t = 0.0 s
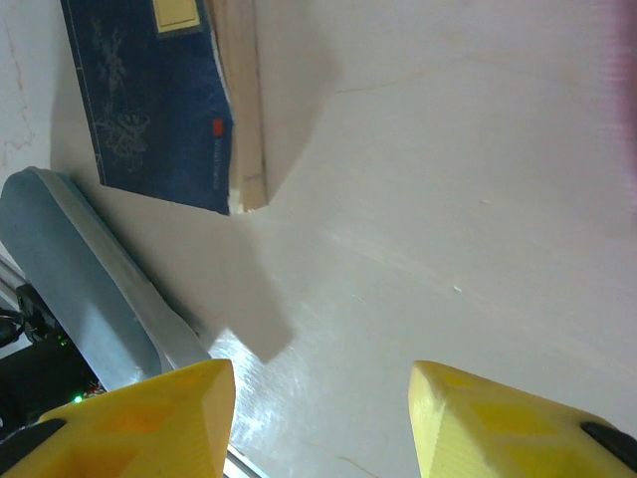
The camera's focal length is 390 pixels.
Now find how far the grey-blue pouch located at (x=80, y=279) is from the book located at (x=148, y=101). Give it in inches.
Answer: About 4.8 inches.
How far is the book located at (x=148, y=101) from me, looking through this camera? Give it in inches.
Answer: About 7.6 inches from the camera.
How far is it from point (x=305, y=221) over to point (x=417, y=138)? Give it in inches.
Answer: They're about 2.5 inches apart.
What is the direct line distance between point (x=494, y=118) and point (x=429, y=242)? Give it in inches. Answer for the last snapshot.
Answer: It comes to 1.9 inches.
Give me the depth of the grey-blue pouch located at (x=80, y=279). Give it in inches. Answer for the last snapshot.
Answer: About 9.4 inches from the camera.
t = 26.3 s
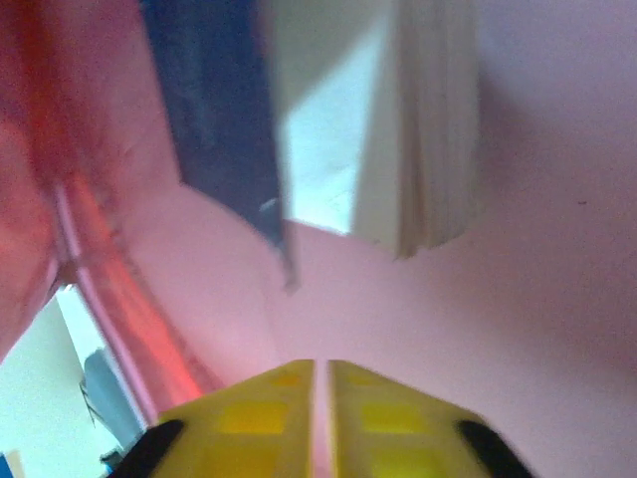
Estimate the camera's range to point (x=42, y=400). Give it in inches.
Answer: Maybe 25.5 inches.
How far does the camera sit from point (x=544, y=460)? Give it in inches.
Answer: It's roughly 5.1 inches from the lens.
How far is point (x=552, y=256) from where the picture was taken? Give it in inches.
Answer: Maybe 4.2 inches.
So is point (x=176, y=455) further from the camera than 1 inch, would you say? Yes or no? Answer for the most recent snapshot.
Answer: Yes.
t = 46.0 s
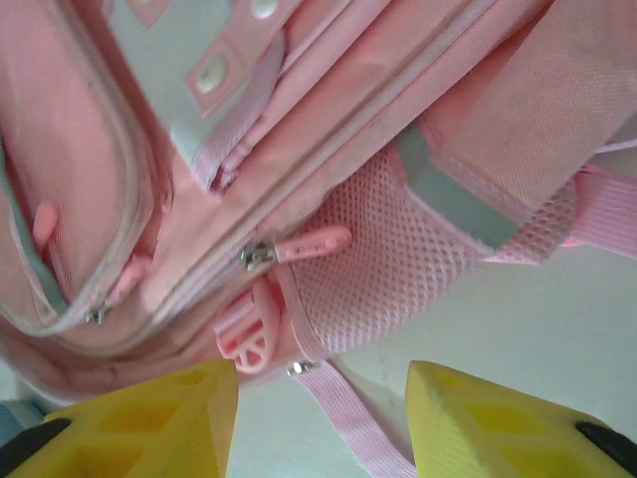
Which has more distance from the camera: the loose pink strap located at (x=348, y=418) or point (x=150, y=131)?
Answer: I'd go with the loose pink strap located at (x=348, y=418).
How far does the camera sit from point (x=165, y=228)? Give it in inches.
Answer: About 6.7 inches.
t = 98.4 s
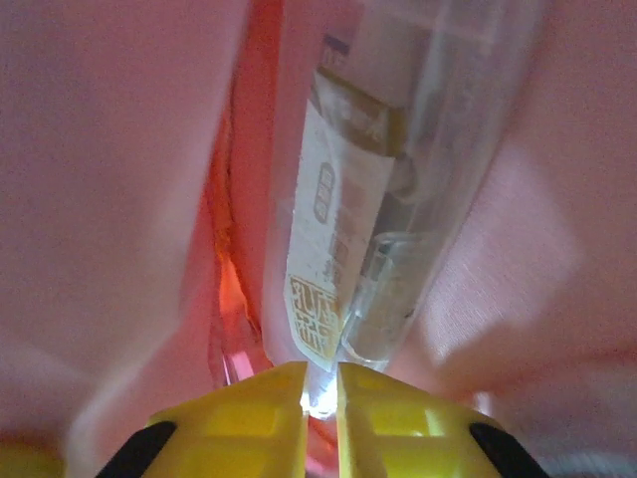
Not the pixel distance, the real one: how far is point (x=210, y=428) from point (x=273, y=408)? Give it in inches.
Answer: Around 0.4 inches, point to point.
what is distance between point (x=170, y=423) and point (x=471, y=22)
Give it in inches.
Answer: Roughly 3.2 inches in a straight line.
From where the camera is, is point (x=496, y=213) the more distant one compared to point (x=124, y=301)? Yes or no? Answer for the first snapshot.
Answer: No.
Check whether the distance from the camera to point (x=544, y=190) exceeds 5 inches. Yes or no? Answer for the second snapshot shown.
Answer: No.
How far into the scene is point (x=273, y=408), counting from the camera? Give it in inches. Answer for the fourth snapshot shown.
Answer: Roughly 2.8 inches.
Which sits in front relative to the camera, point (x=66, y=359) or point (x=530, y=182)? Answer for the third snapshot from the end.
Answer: Point (x=530, y=182), I think.
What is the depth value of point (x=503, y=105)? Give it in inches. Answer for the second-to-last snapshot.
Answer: Roughly 4.3 inches.
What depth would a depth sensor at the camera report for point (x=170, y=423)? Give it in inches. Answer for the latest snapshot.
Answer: Its depth is about 2.5 inches.
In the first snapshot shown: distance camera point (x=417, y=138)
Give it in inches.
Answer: Looks like 5.5 inches.
